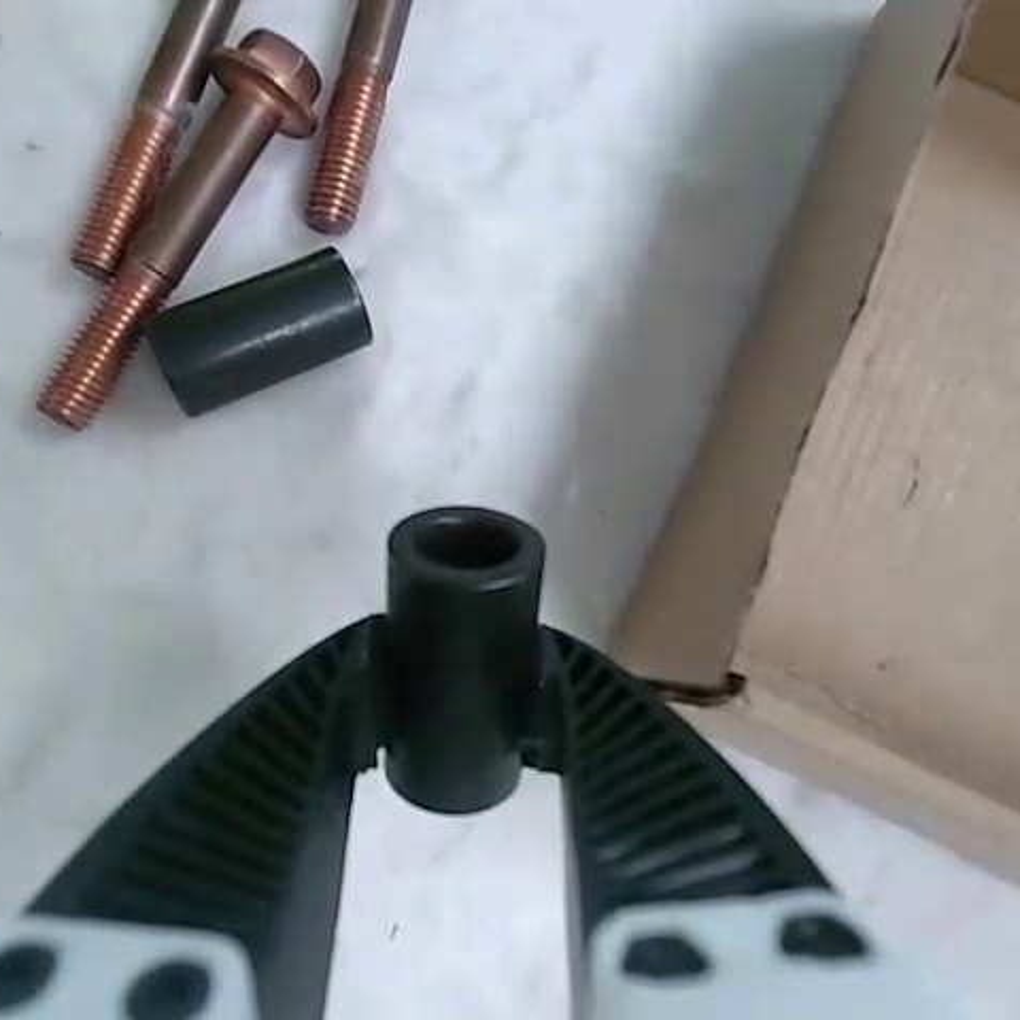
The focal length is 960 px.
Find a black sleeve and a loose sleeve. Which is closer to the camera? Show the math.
Black sleeve: pixel (464, 619), depth ≈ 11.2 cm
Loose sleeve: pixel (260, 332), depth ≈ 16.1 cm
Comparison: 11.2 < 16.1
Closer to the camera: black sleeve
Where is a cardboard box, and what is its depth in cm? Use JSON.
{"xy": [989, 468], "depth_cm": 18.8}
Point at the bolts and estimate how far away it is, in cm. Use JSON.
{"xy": [190, 202], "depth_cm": 16.6}
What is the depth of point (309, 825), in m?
0.09
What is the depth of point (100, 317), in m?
0.16
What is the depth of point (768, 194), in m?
0.19
